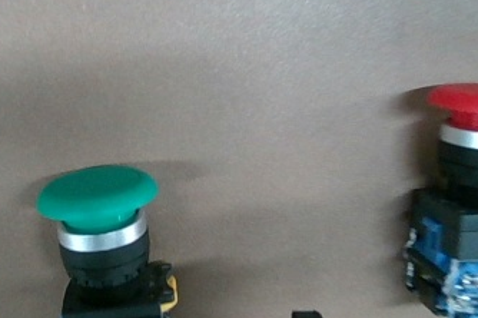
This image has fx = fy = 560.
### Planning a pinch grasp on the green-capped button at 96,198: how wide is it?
3.6 centimetres.

